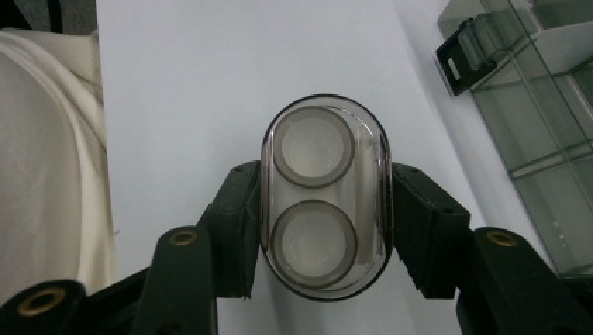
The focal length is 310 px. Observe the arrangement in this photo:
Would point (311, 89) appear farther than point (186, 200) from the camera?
Yes

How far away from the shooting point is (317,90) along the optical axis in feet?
0.504

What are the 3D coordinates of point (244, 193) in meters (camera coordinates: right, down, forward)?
(-0.013, 0.006, 0.076)

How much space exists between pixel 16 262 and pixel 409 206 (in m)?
0.159

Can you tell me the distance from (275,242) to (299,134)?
3.1cm

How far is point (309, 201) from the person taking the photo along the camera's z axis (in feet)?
0.268

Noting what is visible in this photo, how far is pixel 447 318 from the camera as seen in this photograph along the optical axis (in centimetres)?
12.5

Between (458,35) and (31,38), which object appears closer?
(458,35)

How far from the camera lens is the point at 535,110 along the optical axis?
0.124 meters

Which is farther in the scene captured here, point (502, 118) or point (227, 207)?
point (502, 118)

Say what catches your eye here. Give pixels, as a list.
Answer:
- clear oval case [323, 196]

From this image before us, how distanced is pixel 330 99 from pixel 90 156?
0.526ft

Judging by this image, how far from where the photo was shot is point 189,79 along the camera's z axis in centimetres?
15.0

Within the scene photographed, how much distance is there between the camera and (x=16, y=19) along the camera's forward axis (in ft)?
1.108

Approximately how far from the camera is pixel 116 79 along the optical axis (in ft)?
0.482

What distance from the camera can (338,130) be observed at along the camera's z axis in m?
0.086

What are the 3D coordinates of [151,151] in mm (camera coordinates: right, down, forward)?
(-65, -7, 137)
